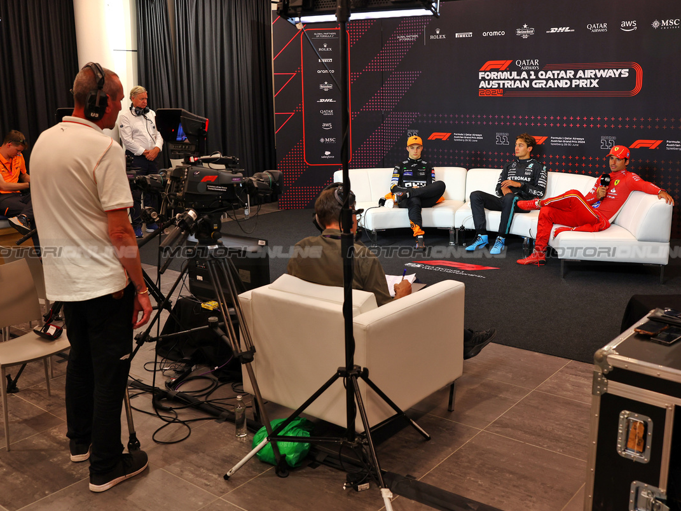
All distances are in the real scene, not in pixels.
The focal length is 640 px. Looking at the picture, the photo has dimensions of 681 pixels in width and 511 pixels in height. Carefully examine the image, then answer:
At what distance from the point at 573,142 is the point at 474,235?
1459mm

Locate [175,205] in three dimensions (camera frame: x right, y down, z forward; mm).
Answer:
(-704, -215, 2717)

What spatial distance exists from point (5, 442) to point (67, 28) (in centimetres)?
543

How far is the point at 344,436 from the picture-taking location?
2.65 metres

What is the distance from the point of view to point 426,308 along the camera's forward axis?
2704mm

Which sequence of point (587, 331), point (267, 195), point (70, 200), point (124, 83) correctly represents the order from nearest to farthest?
point (70, 200), point (267, 195), point (587, 331), point (124, 83)

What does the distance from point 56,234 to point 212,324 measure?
85 centimetres

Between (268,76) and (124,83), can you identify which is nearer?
(124,83)

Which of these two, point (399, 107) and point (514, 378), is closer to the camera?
point (514, 378)

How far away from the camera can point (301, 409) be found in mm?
2535

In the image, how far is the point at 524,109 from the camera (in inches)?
281

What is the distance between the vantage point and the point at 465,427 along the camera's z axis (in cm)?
290

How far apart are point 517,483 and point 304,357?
96cm

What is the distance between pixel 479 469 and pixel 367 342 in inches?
27.9

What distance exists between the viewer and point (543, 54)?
22.7ft

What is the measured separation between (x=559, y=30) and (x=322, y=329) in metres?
5.59

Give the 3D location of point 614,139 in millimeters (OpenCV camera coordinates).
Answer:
(2891, -1228, 6742)

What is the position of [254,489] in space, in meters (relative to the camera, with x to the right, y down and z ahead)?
(-0.33, 0.90, 2.45)

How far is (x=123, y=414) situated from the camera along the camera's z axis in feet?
10.1

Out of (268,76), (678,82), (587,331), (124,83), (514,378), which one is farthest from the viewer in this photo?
(268,76)

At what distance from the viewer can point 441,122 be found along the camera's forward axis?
7647 millimetres

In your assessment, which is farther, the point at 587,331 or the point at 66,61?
the point at 66,61

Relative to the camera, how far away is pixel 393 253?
638cm
